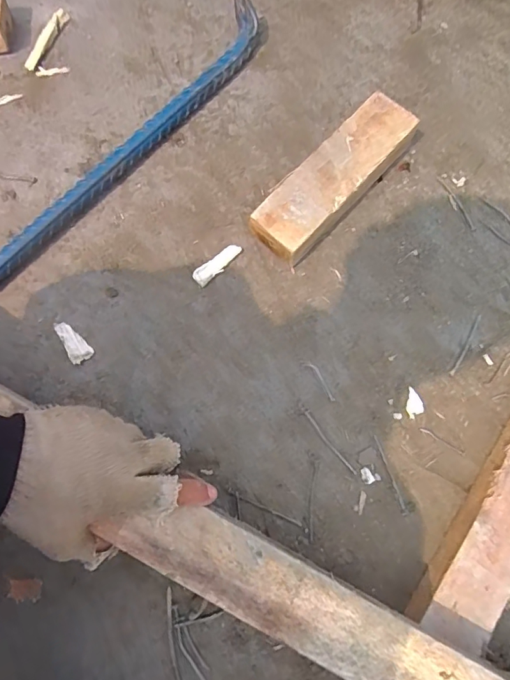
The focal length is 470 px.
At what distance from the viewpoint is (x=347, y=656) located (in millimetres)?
355

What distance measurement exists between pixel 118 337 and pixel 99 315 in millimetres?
33

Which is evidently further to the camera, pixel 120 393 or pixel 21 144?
pixel 21 144

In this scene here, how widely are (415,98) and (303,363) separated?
352 mm

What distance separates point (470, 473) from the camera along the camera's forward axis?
0.461 m

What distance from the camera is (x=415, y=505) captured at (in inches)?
17.92

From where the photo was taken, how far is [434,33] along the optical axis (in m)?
0.589

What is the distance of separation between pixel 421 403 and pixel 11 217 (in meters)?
0.496

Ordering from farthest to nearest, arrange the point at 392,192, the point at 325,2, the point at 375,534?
the point at 325,2 > the point at 392,192 > the point at 375,534

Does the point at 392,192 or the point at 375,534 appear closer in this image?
the point at 375,534

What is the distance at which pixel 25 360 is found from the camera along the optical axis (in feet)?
1.615

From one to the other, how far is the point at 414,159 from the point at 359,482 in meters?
0.367

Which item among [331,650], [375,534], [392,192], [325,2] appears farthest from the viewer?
[325,2]

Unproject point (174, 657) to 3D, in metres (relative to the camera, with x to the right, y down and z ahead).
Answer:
(-0.074, 0.292, 0.428)

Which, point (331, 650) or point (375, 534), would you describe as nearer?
point (331, 650)

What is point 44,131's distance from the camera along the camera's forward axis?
1.811 ft

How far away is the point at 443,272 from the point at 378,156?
0.468 feet

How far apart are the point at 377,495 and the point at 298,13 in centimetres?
58.2

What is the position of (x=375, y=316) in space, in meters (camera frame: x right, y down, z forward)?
(0.129, -0.026, 0.500)

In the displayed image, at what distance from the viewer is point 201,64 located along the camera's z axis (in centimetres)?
56.9

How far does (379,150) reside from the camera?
19.17 inches

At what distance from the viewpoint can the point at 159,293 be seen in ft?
1.661

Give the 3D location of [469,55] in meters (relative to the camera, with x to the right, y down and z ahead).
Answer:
(0.267, -0.354, 0.580)
